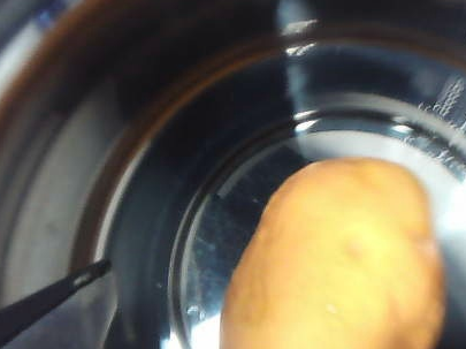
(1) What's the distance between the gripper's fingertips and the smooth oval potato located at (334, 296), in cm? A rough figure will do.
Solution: 1
